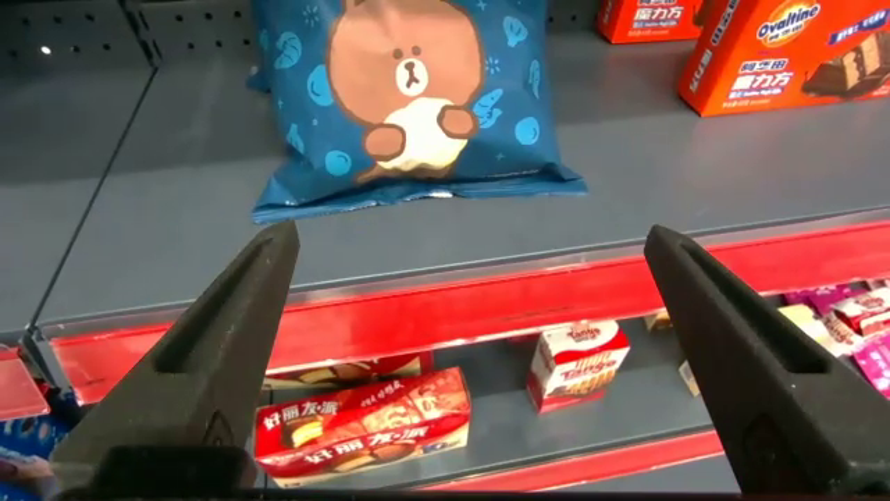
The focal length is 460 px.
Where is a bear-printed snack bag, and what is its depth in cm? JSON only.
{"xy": [406, 78], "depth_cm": 24.4}
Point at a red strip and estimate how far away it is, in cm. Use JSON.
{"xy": [641, 458], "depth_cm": 65.5}
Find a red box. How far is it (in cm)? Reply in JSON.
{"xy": [789, 53], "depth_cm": 34.0}
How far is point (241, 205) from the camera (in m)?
0.299
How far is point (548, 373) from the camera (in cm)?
56.4
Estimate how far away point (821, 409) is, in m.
0.070
